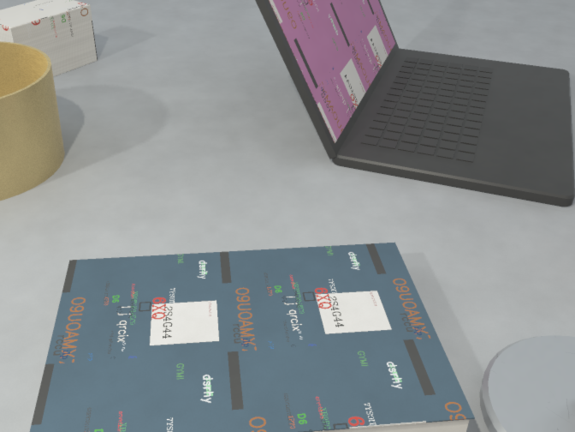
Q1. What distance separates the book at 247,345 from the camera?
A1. About 16.3 inches.

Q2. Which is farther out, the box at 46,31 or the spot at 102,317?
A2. The box at 46,31.

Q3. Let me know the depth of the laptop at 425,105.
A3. About 29.6 inches.

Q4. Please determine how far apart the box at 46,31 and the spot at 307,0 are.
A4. About 13.4 inches.

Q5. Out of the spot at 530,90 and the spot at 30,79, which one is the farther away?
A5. The spot at 530,90.

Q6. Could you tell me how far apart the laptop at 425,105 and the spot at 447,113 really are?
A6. About 1.1 inches.

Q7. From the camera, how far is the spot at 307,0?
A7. About 26.5 inches.

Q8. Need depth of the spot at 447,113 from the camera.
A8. About 29.0 inches.

